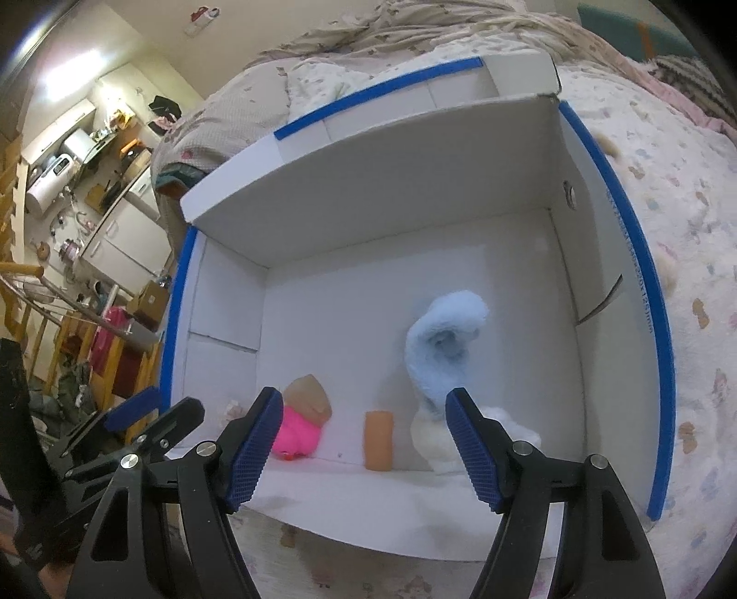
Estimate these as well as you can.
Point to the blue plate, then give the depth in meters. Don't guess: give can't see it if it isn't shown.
can't see it
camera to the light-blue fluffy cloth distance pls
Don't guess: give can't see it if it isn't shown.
0.148 metres.
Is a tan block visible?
Yep.
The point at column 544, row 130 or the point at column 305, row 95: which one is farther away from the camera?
The point at column 305, row 95.
